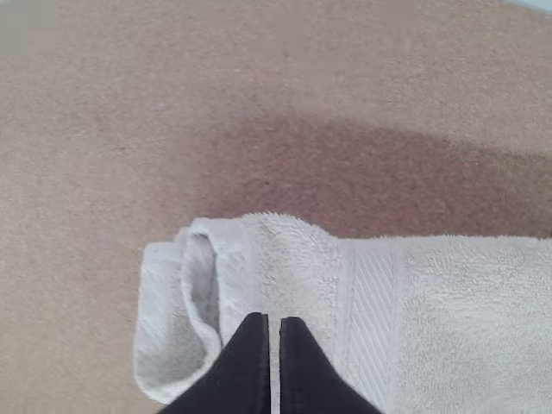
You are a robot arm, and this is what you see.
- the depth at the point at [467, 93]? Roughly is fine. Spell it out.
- Nine inches
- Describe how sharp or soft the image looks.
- The image looks somewhat soft and grainy, with little fine detail.
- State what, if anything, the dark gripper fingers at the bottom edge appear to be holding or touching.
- The gripper fingers are over the white towel, but it isn't clear whether they are touching or holding it.
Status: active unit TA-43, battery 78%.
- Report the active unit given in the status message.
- The active unit is TA-43.
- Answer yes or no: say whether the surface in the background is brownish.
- Yes, the background surface is brownish.
